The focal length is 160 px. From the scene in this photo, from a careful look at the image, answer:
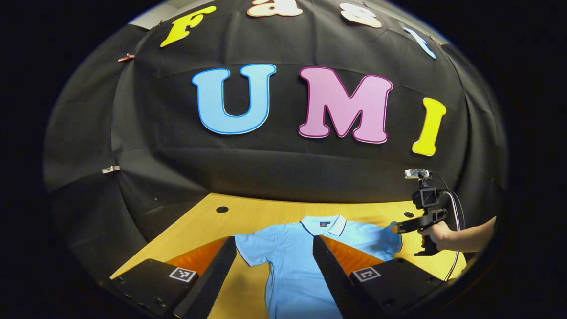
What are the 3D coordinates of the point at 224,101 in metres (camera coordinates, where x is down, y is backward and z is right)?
(-0.239, -0.500, -0.209)

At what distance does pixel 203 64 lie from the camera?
0.456 m

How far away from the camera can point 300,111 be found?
496 mm

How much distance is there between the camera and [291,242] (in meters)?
0.416

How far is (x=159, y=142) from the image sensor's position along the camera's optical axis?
1.828ft

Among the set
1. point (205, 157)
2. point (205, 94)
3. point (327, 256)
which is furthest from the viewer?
point (205, 157)

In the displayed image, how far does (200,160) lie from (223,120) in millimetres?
222

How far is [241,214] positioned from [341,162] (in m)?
0.444

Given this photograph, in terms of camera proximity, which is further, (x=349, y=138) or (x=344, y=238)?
(x=349, y=138)

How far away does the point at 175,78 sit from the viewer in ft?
1.551

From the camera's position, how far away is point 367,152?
0.519m

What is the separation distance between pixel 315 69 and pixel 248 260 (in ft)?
2.279

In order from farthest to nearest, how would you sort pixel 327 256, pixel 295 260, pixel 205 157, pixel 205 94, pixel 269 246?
pixel 205 157 > pixel 205 94 > pixel 269 246 > pixel 295 260 > pixel 327 256

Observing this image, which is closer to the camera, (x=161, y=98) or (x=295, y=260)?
(x=295, y=260)

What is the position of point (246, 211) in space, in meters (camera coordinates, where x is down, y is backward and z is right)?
(0.240, -0.587, -0.148)

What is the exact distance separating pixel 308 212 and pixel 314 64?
63.6cm

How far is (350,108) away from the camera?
0.471m

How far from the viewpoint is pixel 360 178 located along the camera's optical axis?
0.568 m

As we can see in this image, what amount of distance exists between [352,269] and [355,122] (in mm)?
511

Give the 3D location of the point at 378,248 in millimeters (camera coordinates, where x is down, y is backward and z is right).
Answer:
(296, -331, 292)

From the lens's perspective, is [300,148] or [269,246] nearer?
[269,246]

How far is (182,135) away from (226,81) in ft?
1.013

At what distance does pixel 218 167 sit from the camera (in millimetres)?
612
